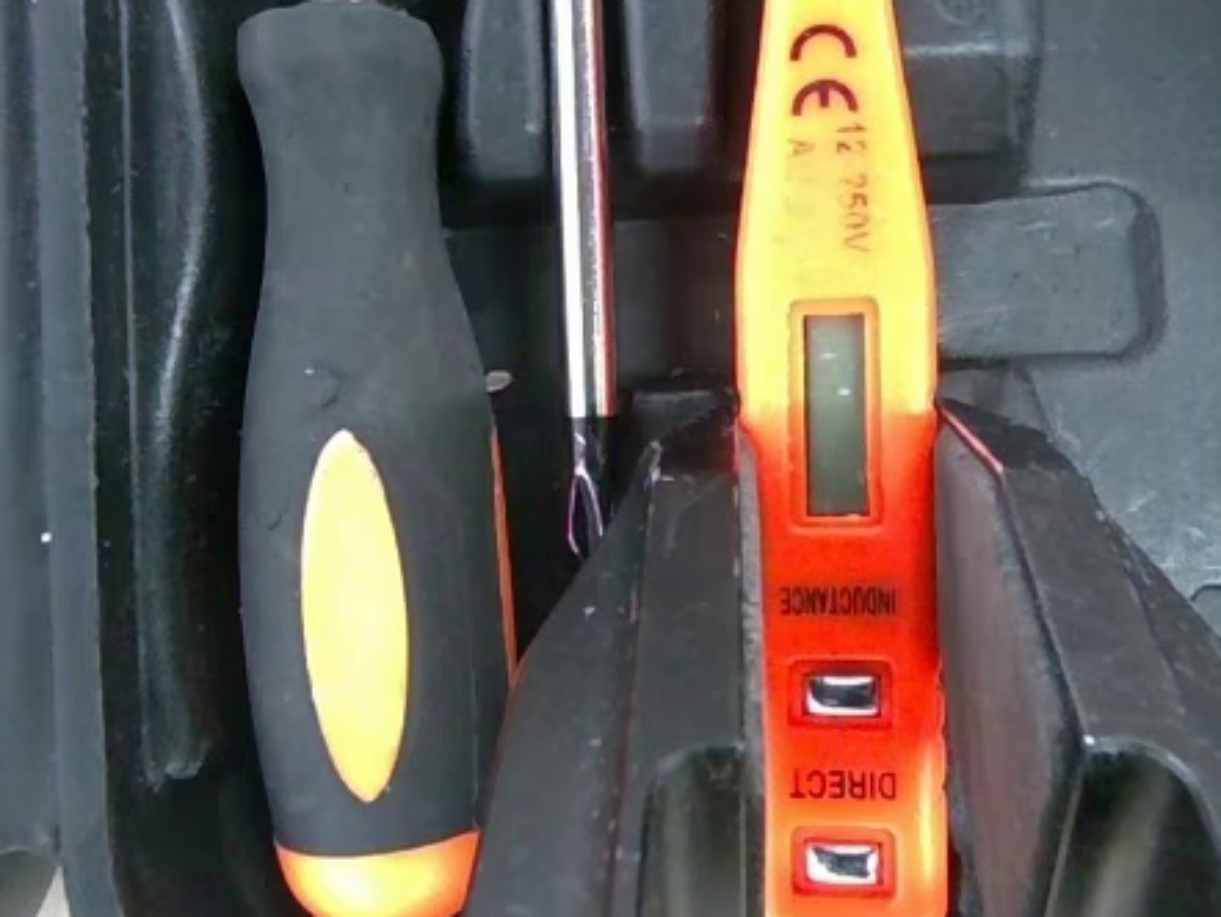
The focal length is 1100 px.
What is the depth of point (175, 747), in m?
0.094
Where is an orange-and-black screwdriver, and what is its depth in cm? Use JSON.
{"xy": [363, 631], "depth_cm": 9.1}
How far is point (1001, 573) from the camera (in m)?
0.071
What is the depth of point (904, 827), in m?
0.093
